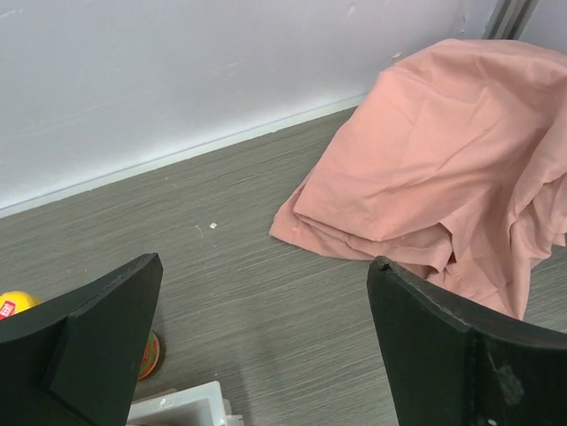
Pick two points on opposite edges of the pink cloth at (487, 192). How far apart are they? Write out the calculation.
Real span ≈ 21.8 cm
Edge pixels: (364, 101), (555, 243)
Apparent span = √((555 - 364)² + (243 - 101)²) = 238 px
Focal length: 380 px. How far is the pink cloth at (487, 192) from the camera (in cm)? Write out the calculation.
Distance = focal length · real span / apparent span = 380 · 21.8 / 238 = 34.8 cm
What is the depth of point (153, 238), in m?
0.453
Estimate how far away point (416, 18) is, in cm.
44.0
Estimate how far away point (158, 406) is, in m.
0.295
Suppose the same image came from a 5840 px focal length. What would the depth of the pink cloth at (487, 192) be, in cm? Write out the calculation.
Distance = focal length · real span / apparent span = 5840 · 21.8 / 238 = 534.9 cm
